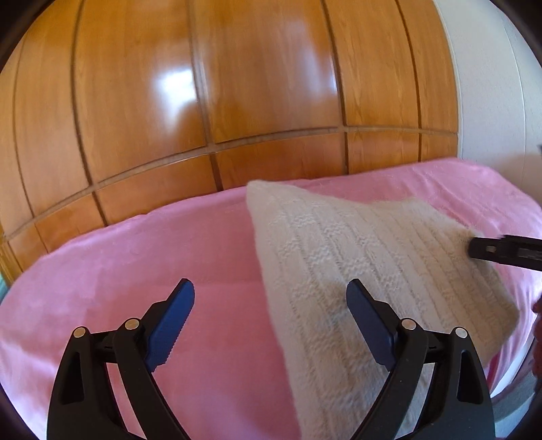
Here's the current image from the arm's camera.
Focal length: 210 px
From this vantage point, how far off is the glossy wooden panelled wardrobe at (236, 84)? Answer in centimeters. Reply in plain English.
Looks like 42.5cm.
From this vantage point, how far off is the pink bedspread at (152, 270)? Answer in centimeters. Reply in plain English.
Looks like 27.9cm.
From this vantage point, how far off is the spot at pixel (299, 348)? Answer in centimeters. Reply in plain English.
Looks like 10.2cm.
From this vantage point, how far off is the spot at pixel (233, 331)? Answer in centimeters. Reply in plain English.
Looks like 18.3cm.
From this vantage point, how far off is the spot at pixel (347, 54)? Answer in centimeters. Reply in plain English.
Looks like 43.5cm.
From this vantage point, how far off is the spot at pixel (144, 279)? Answer in centimeters. Reply in plain English.
Looks like 26.2cm.
Depth reading at the spot at pixel (215, 179)? Answer in centimeters. Reply in plain English.
Somewhere near 52.1cm.
